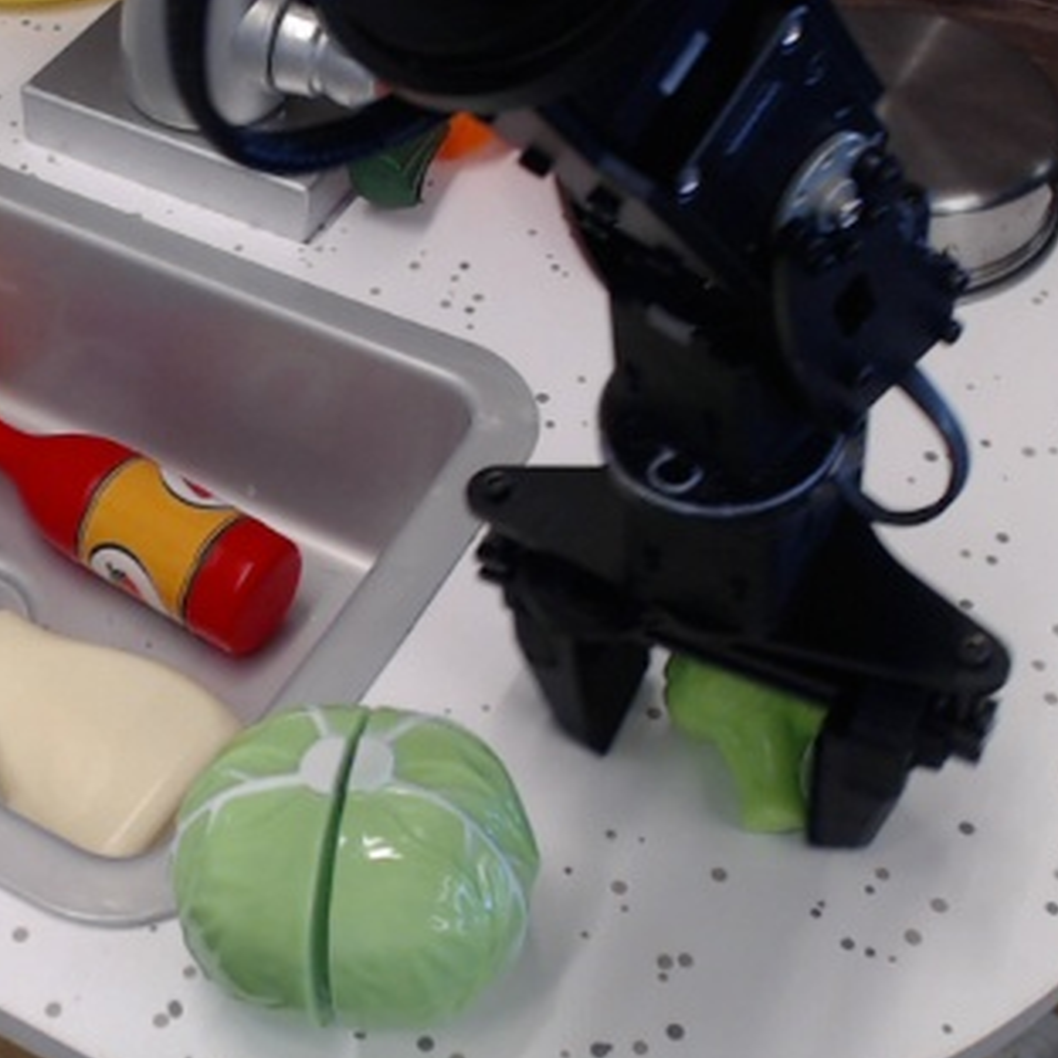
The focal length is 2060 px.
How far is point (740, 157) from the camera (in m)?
0.260
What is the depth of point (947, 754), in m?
0.376
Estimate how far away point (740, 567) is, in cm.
35.4
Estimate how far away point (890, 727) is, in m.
0.369
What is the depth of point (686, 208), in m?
0.258
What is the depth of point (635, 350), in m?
0.328
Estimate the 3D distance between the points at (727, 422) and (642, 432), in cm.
2.5
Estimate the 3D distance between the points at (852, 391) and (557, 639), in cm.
10.0
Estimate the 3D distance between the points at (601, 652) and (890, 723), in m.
0.069
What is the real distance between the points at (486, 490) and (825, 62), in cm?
15.1
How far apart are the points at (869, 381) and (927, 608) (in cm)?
6.4
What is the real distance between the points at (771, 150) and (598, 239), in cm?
6.1
